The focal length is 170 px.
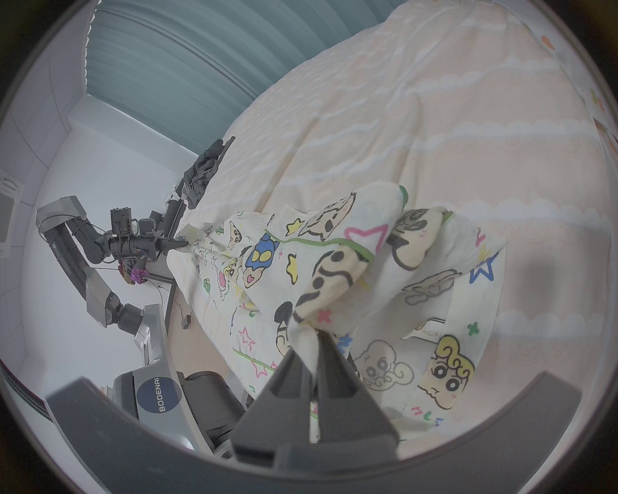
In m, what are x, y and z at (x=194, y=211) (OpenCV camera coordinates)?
(-0.597, -0.183, 0.756)

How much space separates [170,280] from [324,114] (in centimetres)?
293.6

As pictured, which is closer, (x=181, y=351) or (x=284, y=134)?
(x=284, y=134)

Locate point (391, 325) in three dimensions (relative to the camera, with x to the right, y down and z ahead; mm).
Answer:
(62, 59, 110)

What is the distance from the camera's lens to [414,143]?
0.126 metres

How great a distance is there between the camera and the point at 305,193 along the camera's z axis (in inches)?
8.40

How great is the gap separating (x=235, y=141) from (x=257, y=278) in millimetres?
890

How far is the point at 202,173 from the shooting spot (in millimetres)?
776

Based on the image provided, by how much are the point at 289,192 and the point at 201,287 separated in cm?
31.9

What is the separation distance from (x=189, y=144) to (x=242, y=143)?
7.236ft

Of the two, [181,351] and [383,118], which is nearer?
[383,118]

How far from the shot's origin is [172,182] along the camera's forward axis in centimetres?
199.5

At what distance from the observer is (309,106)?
0.310m

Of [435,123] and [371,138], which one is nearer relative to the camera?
[435,123]

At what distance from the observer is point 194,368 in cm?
123.4

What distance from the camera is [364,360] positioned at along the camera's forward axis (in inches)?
4.50

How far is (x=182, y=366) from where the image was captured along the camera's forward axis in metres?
1.428

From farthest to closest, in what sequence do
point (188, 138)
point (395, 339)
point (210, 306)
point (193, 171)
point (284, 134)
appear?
point (188, 138), point (193, 171), point (284, 134), point (210, 306), point (395, 339)

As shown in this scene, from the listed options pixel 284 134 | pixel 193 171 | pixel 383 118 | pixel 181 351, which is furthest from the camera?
pixel 181 351

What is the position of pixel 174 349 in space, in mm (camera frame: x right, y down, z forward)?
(-1878, 1430, 1692)

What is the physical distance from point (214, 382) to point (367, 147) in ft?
1.619

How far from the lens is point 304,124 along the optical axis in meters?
0.292

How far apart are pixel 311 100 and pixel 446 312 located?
0.490 meters
